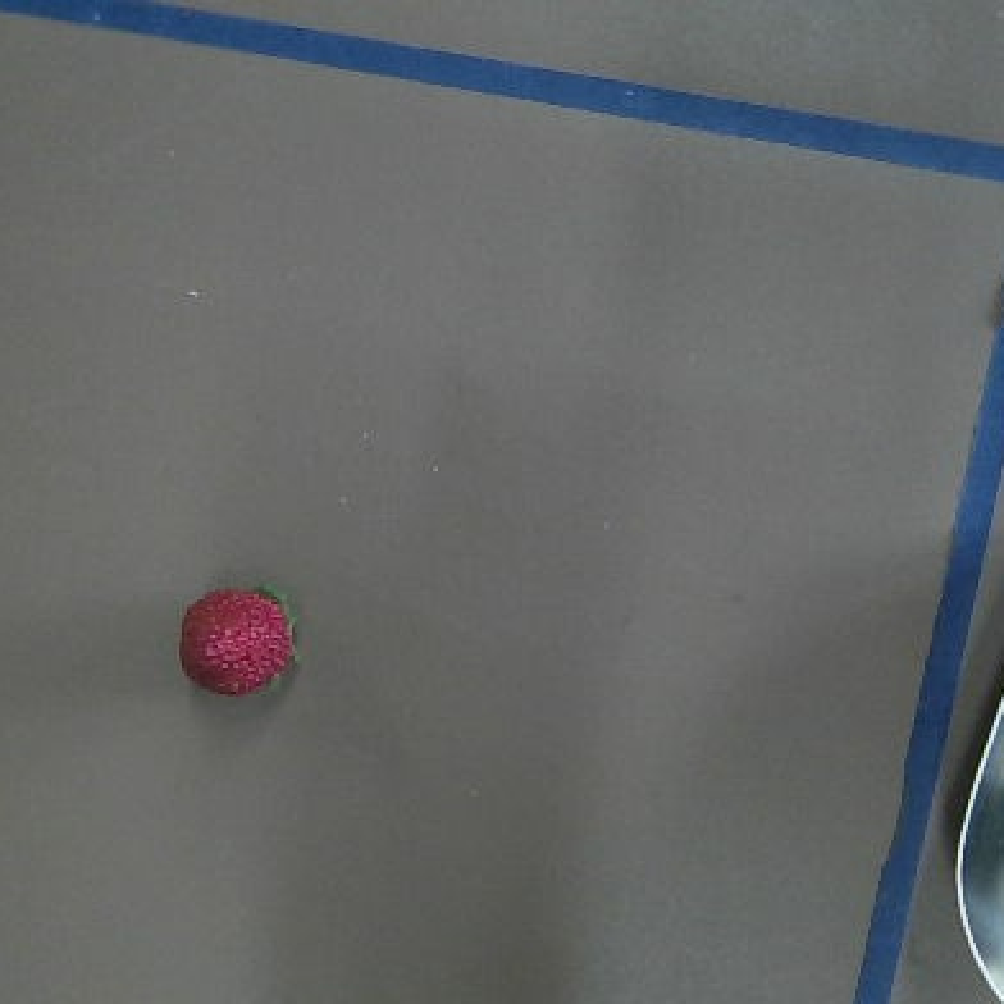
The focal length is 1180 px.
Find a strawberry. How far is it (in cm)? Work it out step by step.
Position in the image: (236, 628)
Edges: (180, 641), (293, 641)
Size in pixels = 293 - 180 = 113 px
Real size ≈ 3.1 cm
Distance from the camera = focal length · real size / size in pixels = 1180 · 3.1 / 113 = 32.4 cm
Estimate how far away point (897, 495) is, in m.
0.34
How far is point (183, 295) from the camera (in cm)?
35.8
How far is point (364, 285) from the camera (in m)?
0.35
